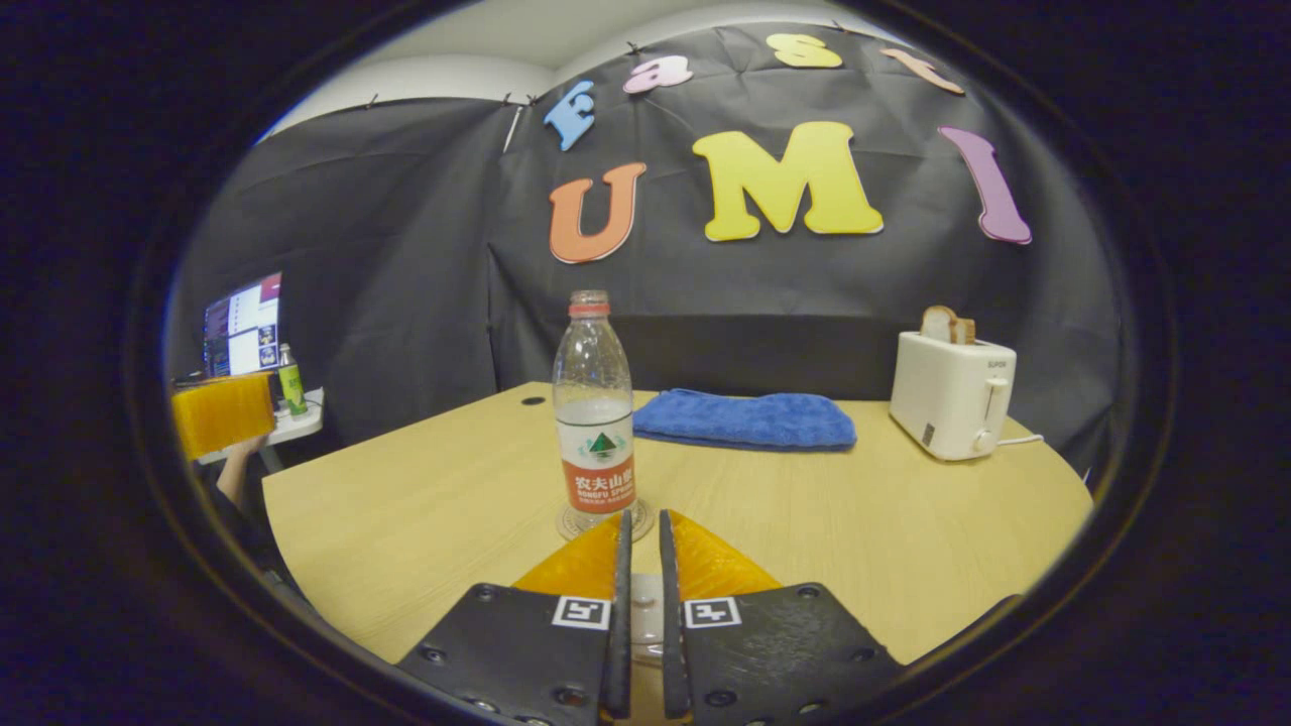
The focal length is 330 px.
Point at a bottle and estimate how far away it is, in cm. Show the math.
Pixel: (589, 371)
Opposite edges: (556, 413), (632, 406)
Apparent span = √((632 - 556)² + (413 - 406)²) = 76 px
Real span ≈ 5.7 cm
Depth = focal length · real span / apparent span = 330 · 5.7 / 76 = 24.8 cm
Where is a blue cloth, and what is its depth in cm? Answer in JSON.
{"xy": [782, 421], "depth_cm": 45.3}
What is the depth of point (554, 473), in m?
0.40
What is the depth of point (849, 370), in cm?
57.1
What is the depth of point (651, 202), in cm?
69.6
